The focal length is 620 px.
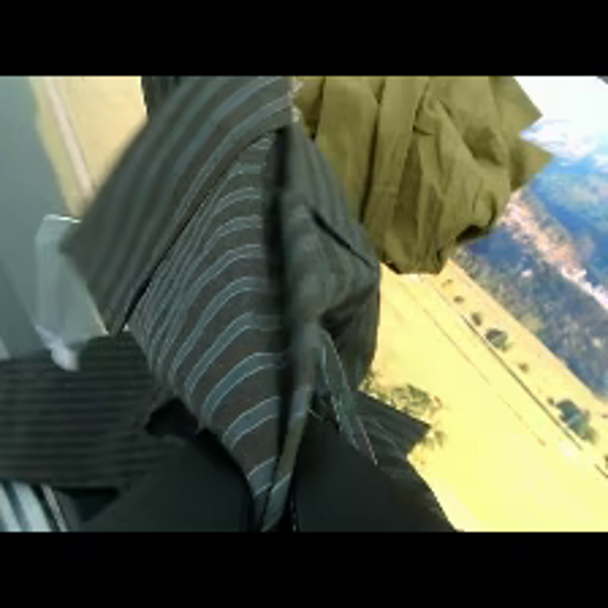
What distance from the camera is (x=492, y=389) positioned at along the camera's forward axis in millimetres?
616

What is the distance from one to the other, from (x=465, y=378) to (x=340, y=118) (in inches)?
12.83

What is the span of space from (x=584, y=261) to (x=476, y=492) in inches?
12.63

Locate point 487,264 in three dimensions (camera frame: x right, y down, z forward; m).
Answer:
(0.254, -0.081, 0.706)

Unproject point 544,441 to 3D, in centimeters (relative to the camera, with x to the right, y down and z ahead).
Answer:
(26.4, 9.9, 58.7)

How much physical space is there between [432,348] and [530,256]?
0.181 meters

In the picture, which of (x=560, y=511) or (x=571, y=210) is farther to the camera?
(x=571, y=210)

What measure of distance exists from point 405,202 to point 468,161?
80 millimetres

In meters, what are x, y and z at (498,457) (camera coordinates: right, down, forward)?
(0.217, 0.113, 0.577)

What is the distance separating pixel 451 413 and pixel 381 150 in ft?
0.974

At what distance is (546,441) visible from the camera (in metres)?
0.587

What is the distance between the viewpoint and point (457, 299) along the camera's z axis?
684mm

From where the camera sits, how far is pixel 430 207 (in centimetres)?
67.5

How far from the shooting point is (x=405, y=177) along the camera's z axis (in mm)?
685

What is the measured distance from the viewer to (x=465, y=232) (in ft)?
2.367

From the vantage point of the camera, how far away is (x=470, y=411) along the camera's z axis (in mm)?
603

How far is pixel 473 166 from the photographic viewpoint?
2.248ft

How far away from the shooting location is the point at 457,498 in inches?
21.94

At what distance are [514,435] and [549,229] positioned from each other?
0.928 ft
